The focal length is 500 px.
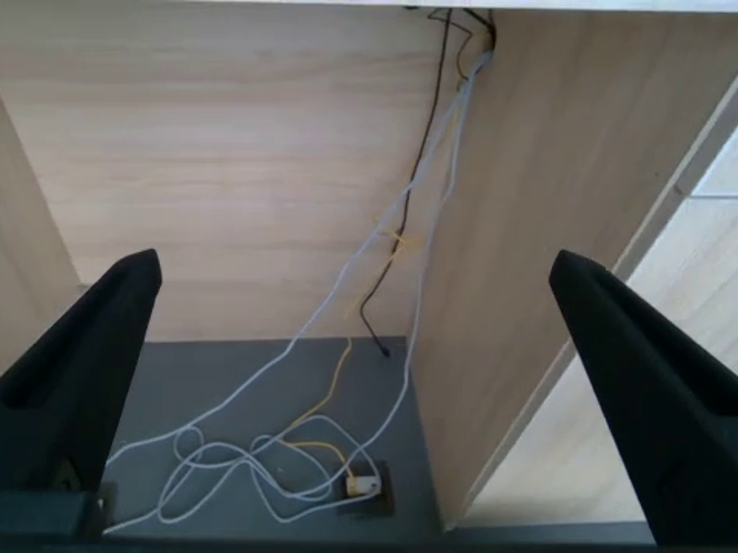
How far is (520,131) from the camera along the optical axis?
2.314 feet

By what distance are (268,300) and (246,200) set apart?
0.907 feet

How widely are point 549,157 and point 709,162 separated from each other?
0.237m

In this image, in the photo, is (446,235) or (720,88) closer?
(720,88)

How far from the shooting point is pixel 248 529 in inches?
39.39

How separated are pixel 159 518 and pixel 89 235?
1.848 ft

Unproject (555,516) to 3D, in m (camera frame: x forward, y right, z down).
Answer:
(0.948, 0.322, 0.422)

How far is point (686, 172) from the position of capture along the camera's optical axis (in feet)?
1.399

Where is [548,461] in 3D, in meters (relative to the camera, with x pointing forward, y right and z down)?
(0.779, 0.253, 0.268)

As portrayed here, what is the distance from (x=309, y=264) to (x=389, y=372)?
32.6cm

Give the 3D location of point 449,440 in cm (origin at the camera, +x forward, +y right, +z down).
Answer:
(98.8, 14.6, 30.7)

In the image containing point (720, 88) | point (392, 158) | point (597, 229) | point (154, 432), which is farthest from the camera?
point (154, 432)

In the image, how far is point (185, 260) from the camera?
3.464 ft

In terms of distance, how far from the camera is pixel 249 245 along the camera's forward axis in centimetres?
104.7

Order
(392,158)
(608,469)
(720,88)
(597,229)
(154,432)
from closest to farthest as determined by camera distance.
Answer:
1. (720,88)
2. (597,229)
3. (608,469)
4. (392,158)
5. (154,432)

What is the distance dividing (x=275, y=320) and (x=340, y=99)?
1.828 ft

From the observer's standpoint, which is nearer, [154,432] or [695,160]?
[695,160]

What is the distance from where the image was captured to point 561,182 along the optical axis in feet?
1.998

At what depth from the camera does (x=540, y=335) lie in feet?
2.151

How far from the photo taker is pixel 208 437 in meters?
1.085

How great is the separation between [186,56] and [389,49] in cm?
30.4

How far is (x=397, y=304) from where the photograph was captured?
47.79 inches
